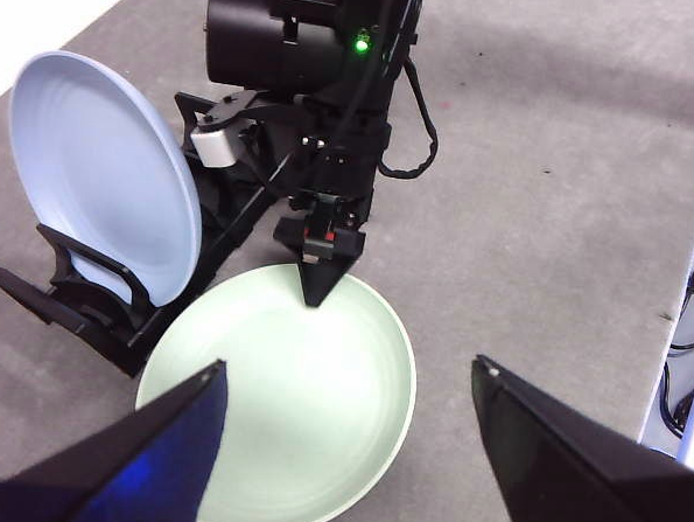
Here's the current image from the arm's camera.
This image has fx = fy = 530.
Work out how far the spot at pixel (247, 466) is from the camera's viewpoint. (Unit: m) 0.367 m
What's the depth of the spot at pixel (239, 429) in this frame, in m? 0.383 m
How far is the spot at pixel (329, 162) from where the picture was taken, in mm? 333 mm
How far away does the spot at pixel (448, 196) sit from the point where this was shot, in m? 0.475 m
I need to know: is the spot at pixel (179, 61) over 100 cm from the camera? no
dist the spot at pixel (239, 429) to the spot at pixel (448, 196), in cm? 26.3 cm
